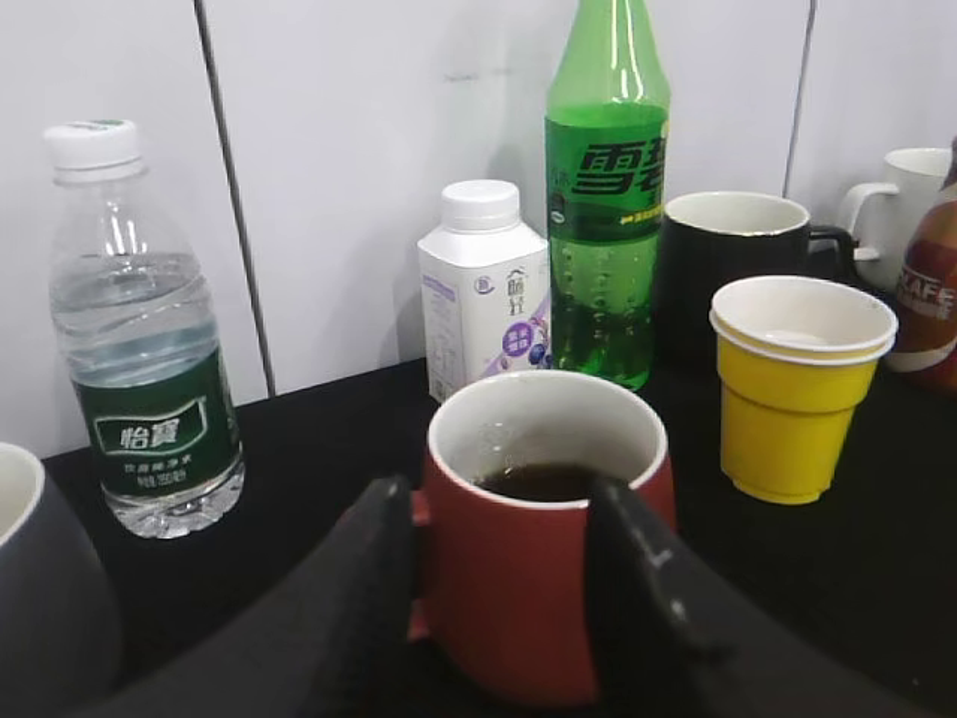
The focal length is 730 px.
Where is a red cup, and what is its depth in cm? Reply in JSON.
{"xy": [546, 530], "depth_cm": 21.4}
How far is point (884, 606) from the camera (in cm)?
27.5
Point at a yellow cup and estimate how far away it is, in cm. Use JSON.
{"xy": [788, 386], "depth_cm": 30.0}
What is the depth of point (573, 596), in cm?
21.8
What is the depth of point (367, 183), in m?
0.402
